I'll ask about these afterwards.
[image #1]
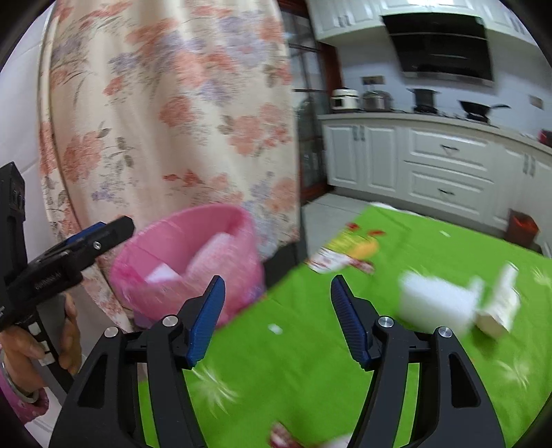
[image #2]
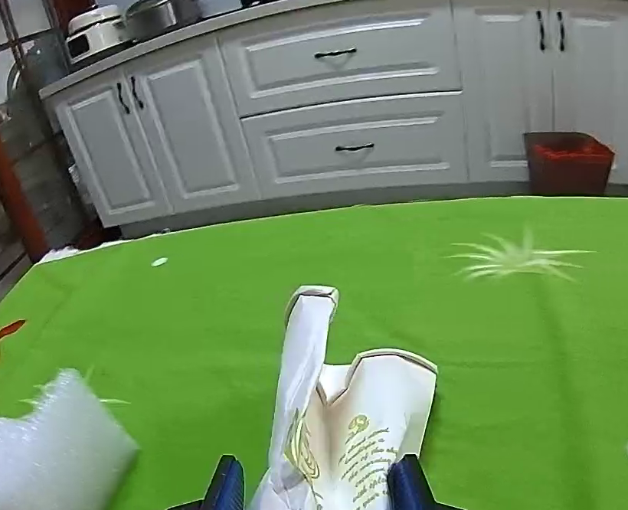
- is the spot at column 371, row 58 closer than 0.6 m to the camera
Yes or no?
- no
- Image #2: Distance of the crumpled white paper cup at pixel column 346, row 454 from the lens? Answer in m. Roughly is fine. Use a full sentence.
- The camera's distance to the crumpled white paper cup at pixel column 346, row 454 comes out to 0.11 m.
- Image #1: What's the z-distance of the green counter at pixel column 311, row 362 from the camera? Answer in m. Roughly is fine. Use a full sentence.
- The distance between the lens and the green counter at pixel column 311, row 362 is 0.18 m.
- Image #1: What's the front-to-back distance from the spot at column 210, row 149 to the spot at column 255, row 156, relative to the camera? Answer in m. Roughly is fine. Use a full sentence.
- With the spot at column 210, row 149 set to zero depth, the spot at column 255, row 156 sits at 0.12 m.
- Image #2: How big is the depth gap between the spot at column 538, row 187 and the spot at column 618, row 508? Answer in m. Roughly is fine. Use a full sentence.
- The difference in camera distance, the spot at column 538, row 187 minus the spot at column 618, row 508, is 1.21 m.
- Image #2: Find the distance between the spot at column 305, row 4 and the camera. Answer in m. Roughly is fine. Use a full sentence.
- The distance between the lens and the spot at column 305, row 4 is 1.33 m.
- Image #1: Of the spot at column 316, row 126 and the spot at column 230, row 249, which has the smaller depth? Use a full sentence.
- Of the spot at column 316, row 126 and the spot at column 230, row 249, the camera is closer to the spot at column 230, row 249.
